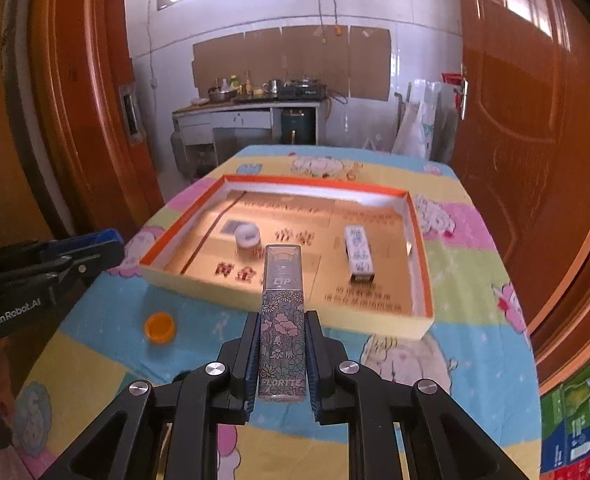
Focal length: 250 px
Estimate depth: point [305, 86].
1529 mm
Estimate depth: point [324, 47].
1656 mm
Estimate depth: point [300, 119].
1707 mm
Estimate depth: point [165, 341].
200 mm
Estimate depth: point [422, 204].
388 mm
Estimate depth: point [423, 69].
1552 mm
